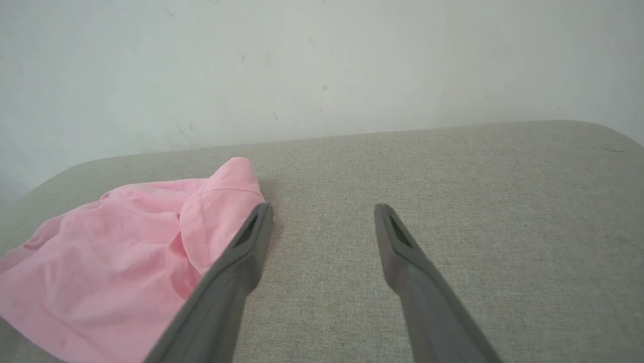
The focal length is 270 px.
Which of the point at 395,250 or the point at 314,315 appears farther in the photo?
the point at 314,315

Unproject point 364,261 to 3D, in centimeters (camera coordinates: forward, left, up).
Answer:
(22.5, -3.8, -6.9)

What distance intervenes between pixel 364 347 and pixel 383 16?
0.497 meters

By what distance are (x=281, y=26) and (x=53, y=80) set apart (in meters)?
0.649

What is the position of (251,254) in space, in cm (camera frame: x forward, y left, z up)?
(8.2, 2.2, -2.2)

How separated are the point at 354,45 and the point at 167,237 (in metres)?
0.443

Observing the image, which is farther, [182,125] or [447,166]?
[182,125]

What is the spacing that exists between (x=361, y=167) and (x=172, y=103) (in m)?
0.539

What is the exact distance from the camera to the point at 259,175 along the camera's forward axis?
1.222ft

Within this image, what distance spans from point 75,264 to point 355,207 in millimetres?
268

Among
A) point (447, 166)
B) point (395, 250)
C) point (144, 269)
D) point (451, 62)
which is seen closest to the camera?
point (395, 250)

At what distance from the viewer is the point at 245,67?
0.567 m

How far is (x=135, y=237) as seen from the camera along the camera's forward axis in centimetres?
25.4

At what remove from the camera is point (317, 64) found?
1.751 feet

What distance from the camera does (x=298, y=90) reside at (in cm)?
57.0

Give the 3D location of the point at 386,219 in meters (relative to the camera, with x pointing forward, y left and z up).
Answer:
(0.099, -0.025, -0.014)

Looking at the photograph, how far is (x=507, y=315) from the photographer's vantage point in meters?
0.172

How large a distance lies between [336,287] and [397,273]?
5.47 inches

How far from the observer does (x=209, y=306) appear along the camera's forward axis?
6.4 centimetres

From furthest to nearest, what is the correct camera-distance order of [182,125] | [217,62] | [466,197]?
1. [182,125]
2. [217,62]
3. [466,197]

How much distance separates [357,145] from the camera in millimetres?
403

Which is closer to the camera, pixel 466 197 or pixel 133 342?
pixel 133 342

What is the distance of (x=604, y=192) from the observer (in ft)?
0.821
